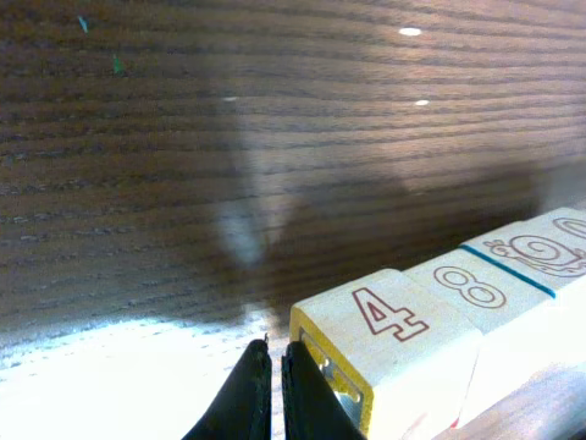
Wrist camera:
Input: Estimate the distance between the camera and the surface at (142,148).
Output: 2.8 inches.
Input: What's the distance between the surface at (568,141) and the surface at (549,243)?
Output: 1.8 inches.
Input: Determine whether the surface at (480,417) is positioned farther from the camera than the surface at (255,65). Answer yes or no.
Output: Yes.
Input: What distance is the surface at (568,141) from the camera at?
Output: 5.8 inches.
